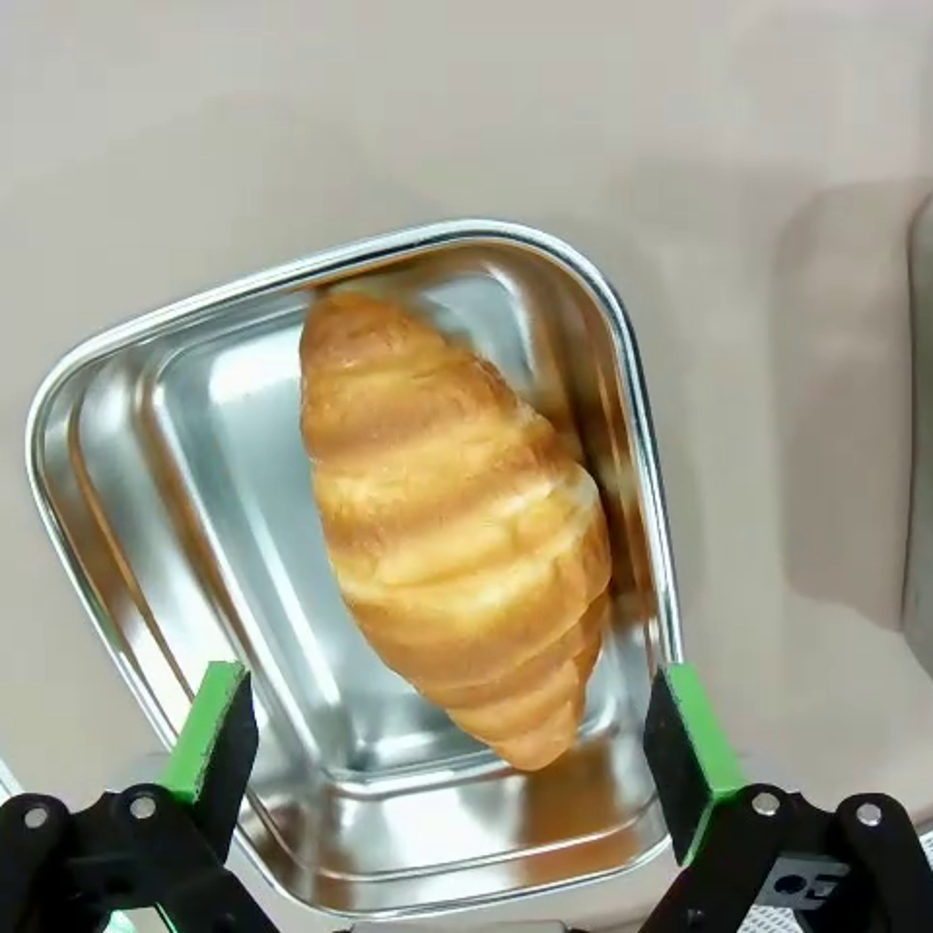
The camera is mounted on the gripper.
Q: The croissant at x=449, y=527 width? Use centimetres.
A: Around 6.7 cm
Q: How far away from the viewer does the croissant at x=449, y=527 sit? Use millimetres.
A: Around 153 mm
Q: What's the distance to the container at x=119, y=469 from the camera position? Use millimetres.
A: Around 161 mm
